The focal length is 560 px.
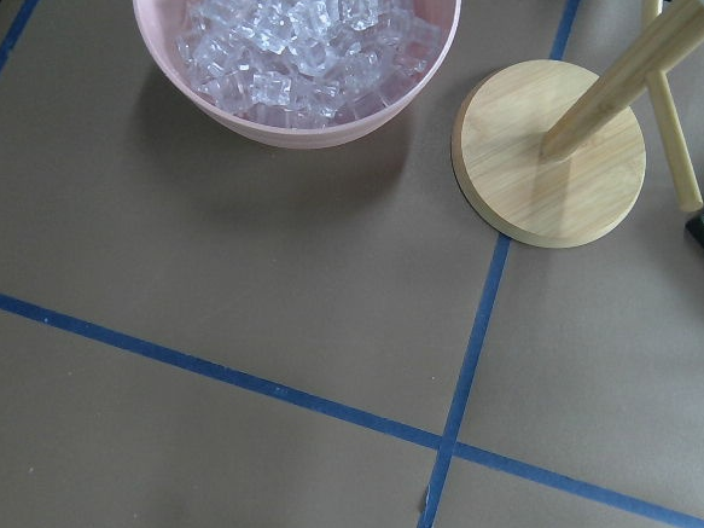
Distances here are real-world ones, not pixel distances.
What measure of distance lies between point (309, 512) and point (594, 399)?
214mm

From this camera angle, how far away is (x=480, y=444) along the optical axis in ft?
1.258

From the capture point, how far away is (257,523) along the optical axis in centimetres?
36.6

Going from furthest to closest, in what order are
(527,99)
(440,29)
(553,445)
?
(527,99)
(553,445)
(440,29)

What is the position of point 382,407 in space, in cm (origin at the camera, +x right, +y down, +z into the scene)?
(2.1, 9.9, 38.5)

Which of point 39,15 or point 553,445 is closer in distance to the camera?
point 553,445

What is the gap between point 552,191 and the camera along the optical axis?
0.412m

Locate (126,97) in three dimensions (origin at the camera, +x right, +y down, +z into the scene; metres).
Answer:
(-0.168, -0.124, 0.420)

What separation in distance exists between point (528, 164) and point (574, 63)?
10.6 cm

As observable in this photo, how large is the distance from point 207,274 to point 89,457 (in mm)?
140

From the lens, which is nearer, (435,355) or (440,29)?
(440,29)

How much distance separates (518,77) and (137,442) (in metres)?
0.381

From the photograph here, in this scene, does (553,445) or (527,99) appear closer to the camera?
(553,445)

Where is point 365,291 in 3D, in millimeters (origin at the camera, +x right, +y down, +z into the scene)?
(10, 20, 401)

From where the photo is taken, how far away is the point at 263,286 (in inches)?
15.65

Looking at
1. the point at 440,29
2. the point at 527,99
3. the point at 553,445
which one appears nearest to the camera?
the point at 440,29

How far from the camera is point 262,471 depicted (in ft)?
1.221

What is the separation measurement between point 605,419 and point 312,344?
0.215m

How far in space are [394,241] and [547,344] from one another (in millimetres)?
134

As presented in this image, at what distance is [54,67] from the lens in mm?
422

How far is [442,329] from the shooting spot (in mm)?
398

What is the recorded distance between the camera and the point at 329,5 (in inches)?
14.73

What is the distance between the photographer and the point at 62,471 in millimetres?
365
